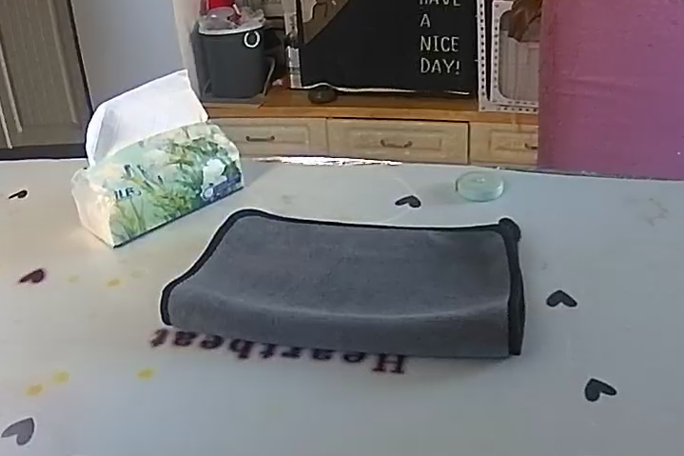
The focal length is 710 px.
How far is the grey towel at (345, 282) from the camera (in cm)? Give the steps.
Real span ~ 30.5 cm
Edge pixels: (181, 276), (522, 290)
Span in the image = sqrt((522 - 181)**2 + (290 - 276)**2) = 341 px
Depth = focal length * real span / span in the image = 710 * 30.5 / 341 = 63.5 cm
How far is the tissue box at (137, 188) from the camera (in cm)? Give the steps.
Real span ~ 19.1 cm
Edge pixels: (79, 215), (233, 144)
Span in the image = sqrt((233 - 79)**2 + (215 - 144)**2) = 170 px
Depth = focal length * real span / span in the image = 710 * 19.1 / 170 = 79.8 cm
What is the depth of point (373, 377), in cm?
54.9
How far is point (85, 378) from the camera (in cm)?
56.8
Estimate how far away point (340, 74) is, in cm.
241.7
